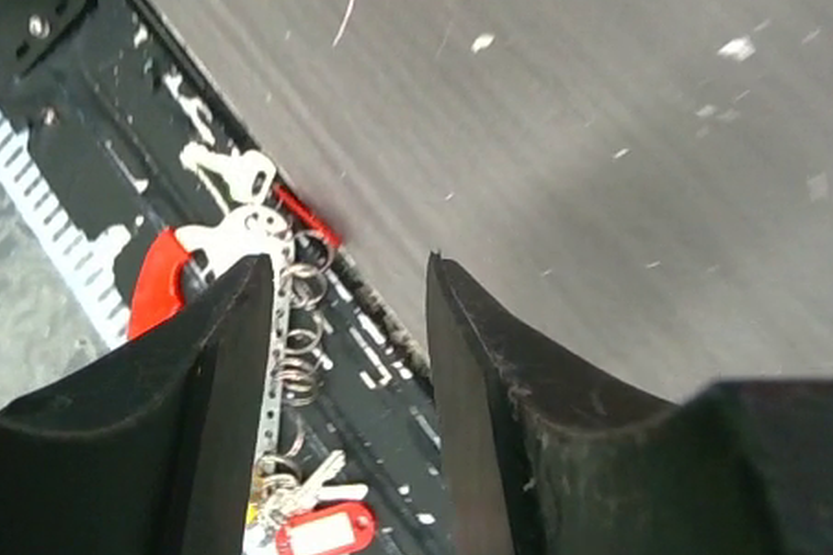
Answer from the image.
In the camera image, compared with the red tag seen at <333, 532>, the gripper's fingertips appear higher.
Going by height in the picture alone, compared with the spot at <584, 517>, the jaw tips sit higher.
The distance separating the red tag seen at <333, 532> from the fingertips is 245 mm.
